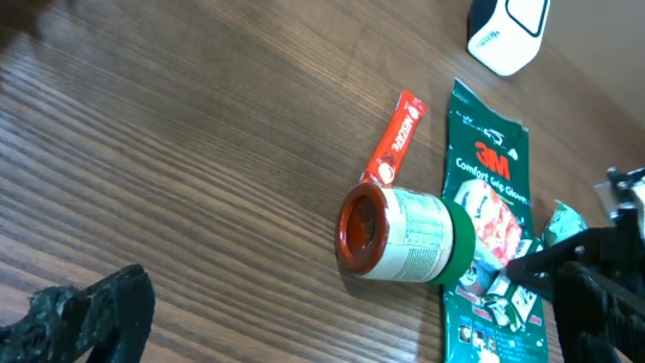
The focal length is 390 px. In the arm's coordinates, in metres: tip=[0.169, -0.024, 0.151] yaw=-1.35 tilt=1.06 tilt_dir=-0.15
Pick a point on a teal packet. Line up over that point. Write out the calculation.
Teal packet: at (489, 337)
Where the gripper would land: (187, 324)
Error right in the image ≈ 0.248 m
Error up in the image ≈ 0.001 m
Image right, in the arm's axes = (cos(yaw), sin(yaw)) = (cos(-1.35), sin(-1.35)) = (0.219, -0.976)
Image up, in the arm's axes = (-sin(yaw), cos(yaw)) = (0.976, 0.219)
Move = error right × image right + error up × image up = 0.248 × (0.219, -0.976) + 0.001 × (0.976, 0.219) = (0.055, -0.242) m
Goal = tip + move = (0.169, -0.024) + (0.055, -0.242) = (0.224, -0.266) m
Length of the move = √(0.055² + (-0.242)²) = 0.248 m
Lined up already (within 0.02 m)? 0.248 ≥ 0.02, so no
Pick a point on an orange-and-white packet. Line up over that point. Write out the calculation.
Orange-and-white packet: at (376, 168)
Where the gripper would land: (187, 324)
Error right in the image ≈ 0.127 m
Error up in the image ≈ 0.127 m
Image right, in the arm's axes = (cos(yaw), sin(yaw)) = (cos(-1.35), sin(-1.35)) = (0.219, -0.976)
Image up, in the arm's axes = (-sin(yaw), cos(yaw)) = (0.976, 0.219)
Move = error right × image right + error up × image up = 0.127 × (0.219, -0.976) + 0.127 × (0.976, 0.219) = (0.152, -0.096) m
Goal = tip + move = (0.169, -0.024) + (0.152, -0.096) = (0.321, -0.120) m
Length of the move = √(0.152² + (-0.096)²) = 0.180 m
Lined up already (within 0.02 m)? 0.180 ≥ 0.02, so no
